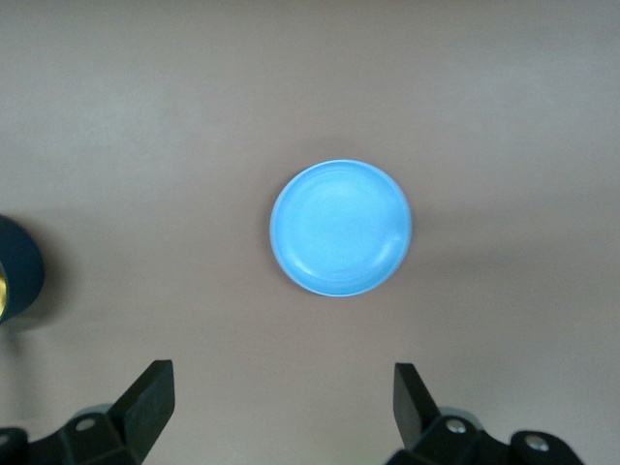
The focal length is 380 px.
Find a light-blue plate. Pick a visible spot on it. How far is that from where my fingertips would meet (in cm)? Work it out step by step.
Where the fingertips would meet: pixel (287, 370), depth: about 16.4 cm
Light-blue plate: pixel (341, 218), depth: about 54.9 cm
Forward = object depth - fingertip depth = 54.9 - 16.4 = 38.5 cm
Right of the fingertips: about 5.3 cm
Down from the fingertips: about -8.2 cm
Total distance = sqrt(forward^2 + right^2 + down^2) = sqrt(38.5^2 + 5.3^2 + (-8.2)^2) = 39.7 cm
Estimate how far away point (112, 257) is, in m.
0.551
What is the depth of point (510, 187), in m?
0.553
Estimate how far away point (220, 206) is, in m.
0.544
